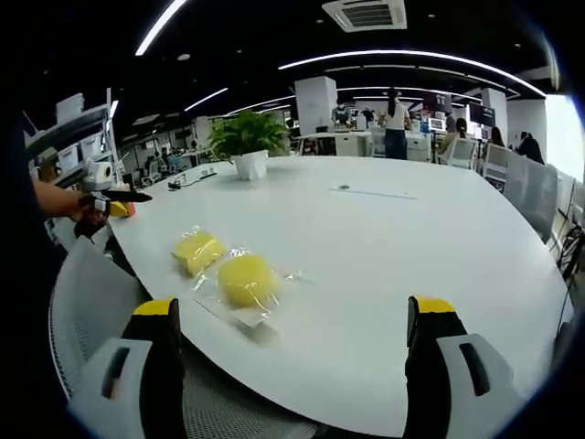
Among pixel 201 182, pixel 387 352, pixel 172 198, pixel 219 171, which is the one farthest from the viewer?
pixel 219 171

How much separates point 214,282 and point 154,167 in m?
6.241

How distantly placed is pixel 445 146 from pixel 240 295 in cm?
270.2

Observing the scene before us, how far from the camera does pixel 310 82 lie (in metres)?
4.523

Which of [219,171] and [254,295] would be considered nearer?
[254,295]

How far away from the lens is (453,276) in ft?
0.713

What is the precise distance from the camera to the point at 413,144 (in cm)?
240.8

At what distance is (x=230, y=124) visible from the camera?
732 millimetres

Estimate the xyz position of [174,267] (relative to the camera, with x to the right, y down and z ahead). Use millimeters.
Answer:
(-250, 108, 337)

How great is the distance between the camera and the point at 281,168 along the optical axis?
1.002 meters

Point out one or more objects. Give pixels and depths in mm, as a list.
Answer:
- tabletop [385, 237]: 350 mm
- round block [245, 279]: 238 mm
- square block [198, 250]: 322 mm

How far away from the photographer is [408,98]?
460.8 centimetres

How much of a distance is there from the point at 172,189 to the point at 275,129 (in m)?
0.737

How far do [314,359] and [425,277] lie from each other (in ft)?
0.666

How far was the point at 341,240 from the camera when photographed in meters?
0.362

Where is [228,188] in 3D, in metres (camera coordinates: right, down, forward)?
(-0.284, -0.117, 0.796)

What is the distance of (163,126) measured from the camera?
4.845m

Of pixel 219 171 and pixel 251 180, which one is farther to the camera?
pixel 219 171
